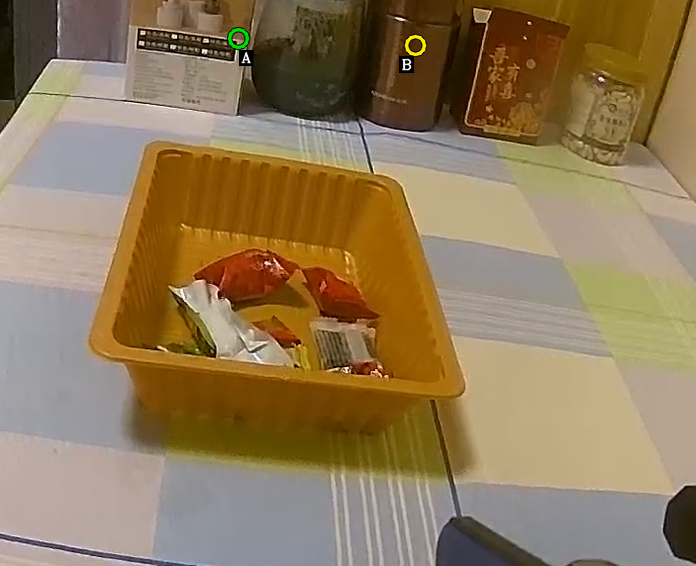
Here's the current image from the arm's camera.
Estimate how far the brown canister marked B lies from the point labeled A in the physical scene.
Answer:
212mm or so.
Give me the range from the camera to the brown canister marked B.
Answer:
I'd estimate 850mm.
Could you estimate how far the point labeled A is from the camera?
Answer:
786mm from the camera.
